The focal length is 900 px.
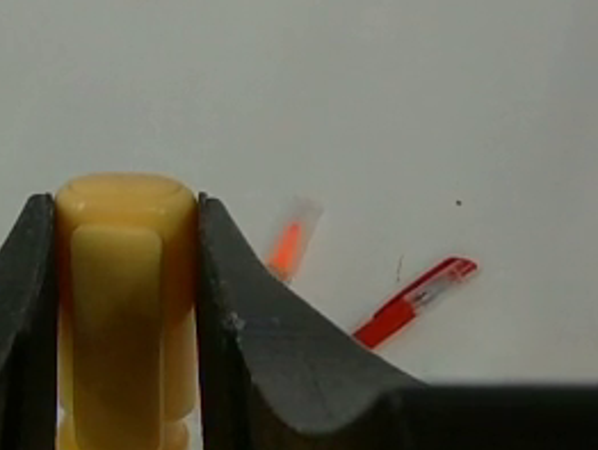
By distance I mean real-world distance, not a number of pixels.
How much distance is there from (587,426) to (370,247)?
41.0cm

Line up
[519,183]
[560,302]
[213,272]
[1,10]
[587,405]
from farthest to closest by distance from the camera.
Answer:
[1,10]
[519,183]
[560,302]
[213,272]
[587,405]

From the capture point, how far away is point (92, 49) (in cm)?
52.5

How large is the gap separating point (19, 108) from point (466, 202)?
25.6cm

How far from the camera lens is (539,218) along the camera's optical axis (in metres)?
0.447

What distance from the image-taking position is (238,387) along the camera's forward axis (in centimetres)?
8.9

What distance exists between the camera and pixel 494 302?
1.408ft

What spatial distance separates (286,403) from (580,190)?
40.1cm

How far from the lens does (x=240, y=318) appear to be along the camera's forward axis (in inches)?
3.88

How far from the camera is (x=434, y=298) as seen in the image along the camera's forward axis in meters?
0.428

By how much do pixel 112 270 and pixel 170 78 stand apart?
391 mm

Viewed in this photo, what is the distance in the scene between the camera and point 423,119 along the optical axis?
1.568ft

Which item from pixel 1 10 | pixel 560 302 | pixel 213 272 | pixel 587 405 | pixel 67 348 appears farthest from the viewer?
pixel 1 10

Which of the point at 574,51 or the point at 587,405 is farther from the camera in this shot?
the point at 574,51

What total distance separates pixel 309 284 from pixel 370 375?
35.7 centimetres

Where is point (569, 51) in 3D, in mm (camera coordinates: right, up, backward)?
(140, 92, -489)

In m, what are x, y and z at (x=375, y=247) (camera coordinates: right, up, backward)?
(0.035, -0.010, -0.447)

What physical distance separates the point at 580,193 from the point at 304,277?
0.445 feet

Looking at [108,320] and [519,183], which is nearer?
[108,320]

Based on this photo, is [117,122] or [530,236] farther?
[117,122]

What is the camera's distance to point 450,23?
505 mm

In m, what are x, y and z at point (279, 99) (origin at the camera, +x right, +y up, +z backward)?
(-0.011, 0.069, -0.494)

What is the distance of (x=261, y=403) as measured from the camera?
75 mm
